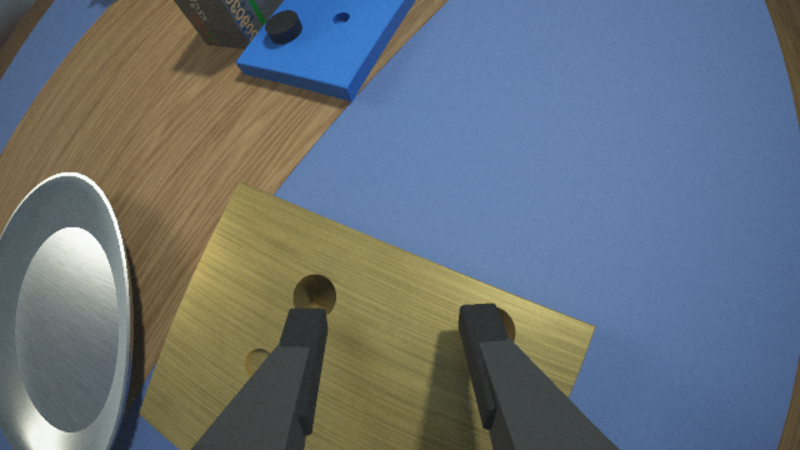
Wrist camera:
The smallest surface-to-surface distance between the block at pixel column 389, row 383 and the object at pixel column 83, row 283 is 0.4 inches.
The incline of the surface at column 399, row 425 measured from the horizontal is 0 deg.
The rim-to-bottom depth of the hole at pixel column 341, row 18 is 0.2 inches.
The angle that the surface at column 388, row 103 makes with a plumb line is 90 deg.
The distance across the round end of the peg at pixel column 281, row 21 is 0.8 inches.
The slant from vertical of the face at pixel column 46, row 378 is 90 deg.
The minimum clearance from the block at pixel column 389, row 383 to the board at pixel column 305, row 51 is 2.4 inches.
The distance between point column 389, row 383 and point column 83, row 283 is 7.4 inches.
